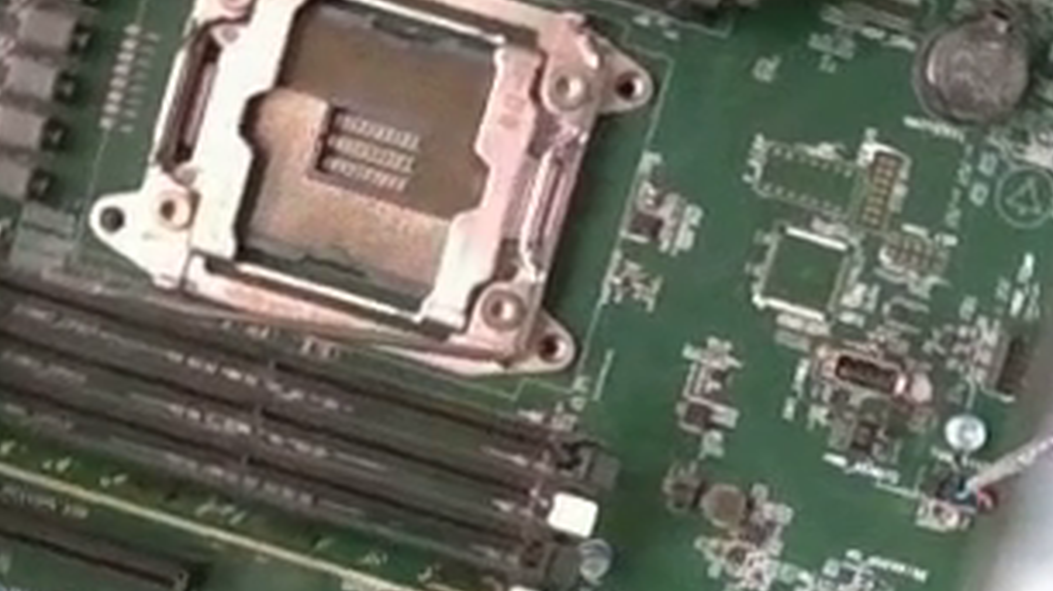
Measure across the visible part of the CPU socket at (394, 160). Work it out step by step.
Physical size ≈ 8.6 cm
Edge pixels: (166, 96), (569, 209)
Apparent size = √((569 − 166)² + (209 − 96)²) = 419 px
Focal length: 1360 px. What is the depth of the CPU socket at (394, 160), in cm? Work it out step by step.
Distance from the camera = focal length × physical size / apparent size = 1360 × 8.6 / 419 = 27.9 cm
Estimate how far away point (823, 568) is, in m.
0.287
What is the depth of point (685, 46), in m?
0.282
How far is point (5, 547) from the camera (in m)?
0.285
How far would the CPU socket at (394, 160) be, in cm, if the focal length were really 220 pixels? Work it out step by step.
Distance from the camera = focal length × physical size / apparent size = 220 × 8.6 / 419 = 4.5 cm
